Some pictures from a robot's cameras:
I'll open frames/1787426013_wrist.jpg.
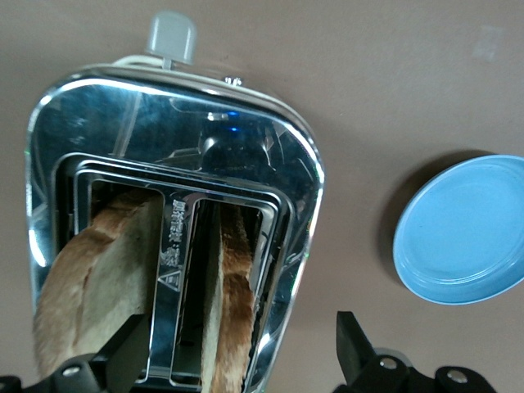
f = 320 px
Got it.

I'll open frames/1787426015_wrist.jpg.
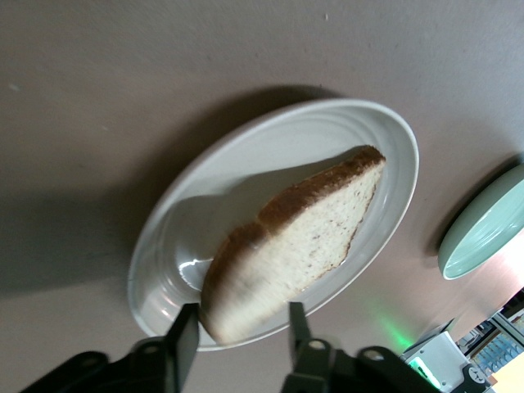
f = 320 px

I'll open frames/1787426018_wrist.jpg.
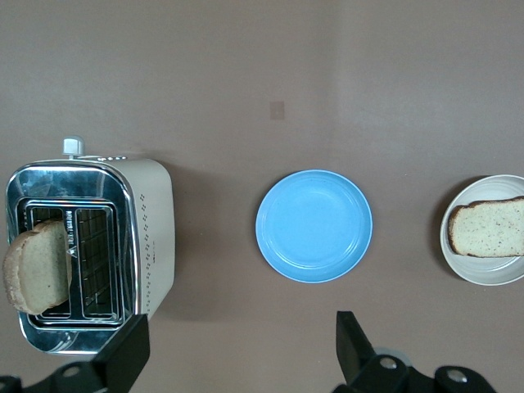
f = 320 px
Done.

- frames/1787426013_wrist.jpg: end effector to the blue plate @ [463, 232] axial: 0.225 meters
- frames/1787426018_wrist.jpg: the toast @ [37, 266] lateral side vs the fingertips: left
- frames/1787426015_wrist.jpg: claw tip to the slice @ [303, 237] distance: 0.053 meters
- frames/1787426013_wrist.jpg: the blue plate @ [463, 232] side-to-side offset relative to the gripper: right 0.254 meters
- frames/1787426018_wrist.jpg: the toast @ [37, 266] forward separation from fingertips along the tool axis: 0.192 meters
